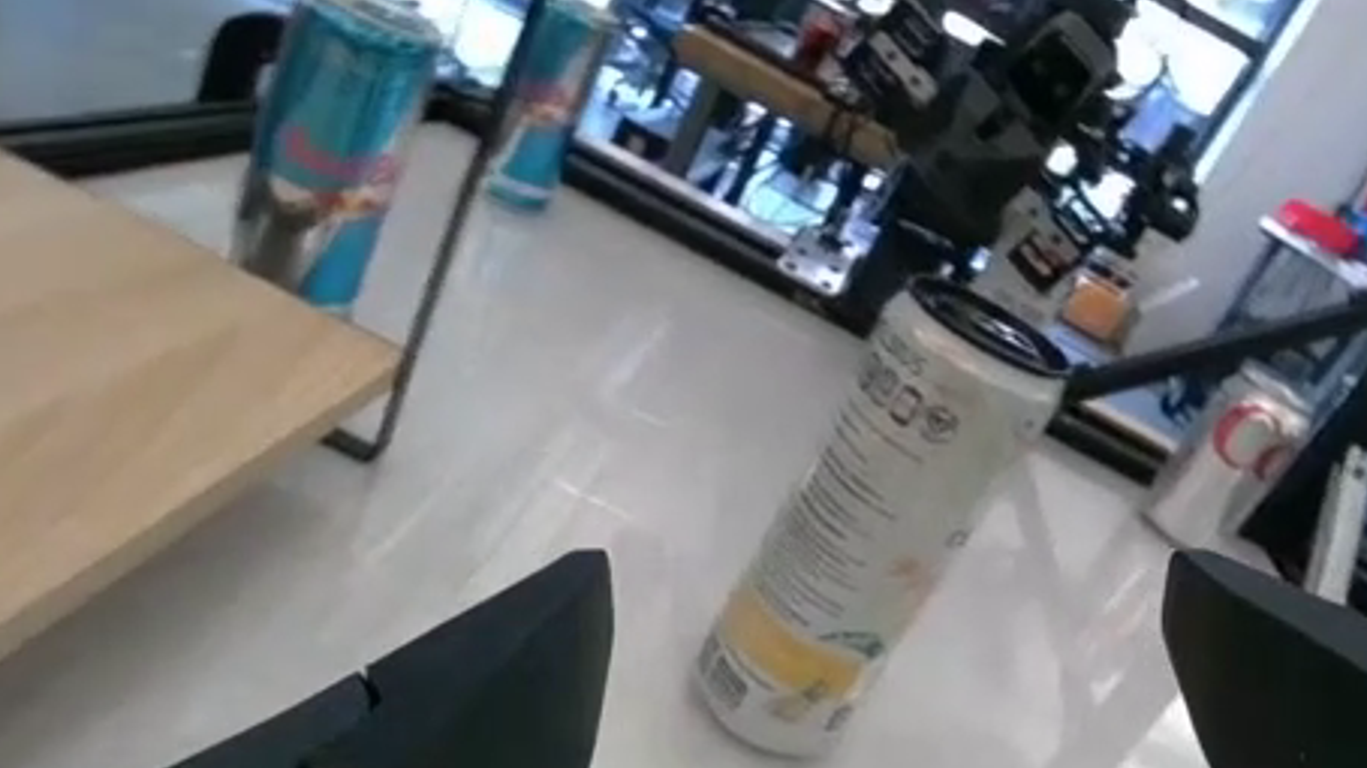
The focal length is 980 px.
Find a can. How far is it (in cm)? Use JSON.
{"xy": [868, 519], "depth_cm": 28.4}
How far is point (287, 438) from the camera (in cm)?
27.5
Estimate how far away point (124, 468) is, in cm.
23.6
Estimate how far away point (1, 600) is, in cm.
19.3
